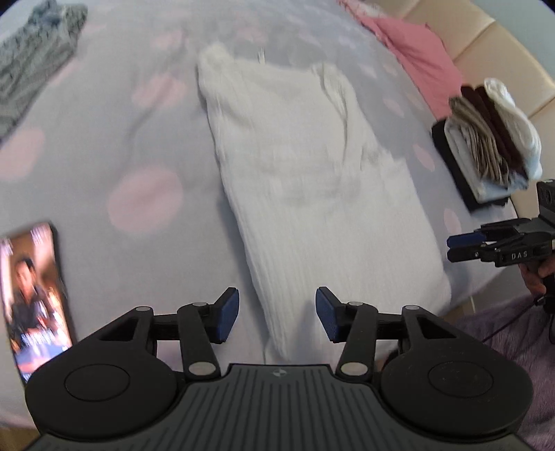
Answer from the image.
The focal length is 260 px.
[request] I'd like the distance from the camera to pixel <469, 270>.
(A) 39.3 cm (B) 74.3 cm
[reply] (A)
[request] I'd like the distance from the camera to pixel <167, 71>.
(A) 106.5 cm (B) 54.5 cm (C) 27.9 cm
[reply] (C)
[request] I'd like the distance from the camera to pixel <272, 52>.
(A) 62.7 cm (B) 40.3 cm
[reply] (B)
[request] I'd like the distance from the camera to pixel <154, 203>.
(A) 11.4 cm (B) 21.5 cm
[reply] (B)
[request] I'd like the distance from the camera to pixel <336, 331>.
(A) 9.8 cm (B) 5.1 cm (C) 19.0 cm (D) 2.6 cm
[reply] (A)
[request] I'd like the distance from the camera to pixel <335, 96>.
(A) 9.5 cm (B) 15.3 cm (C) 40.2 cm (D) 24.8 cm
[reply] (C)
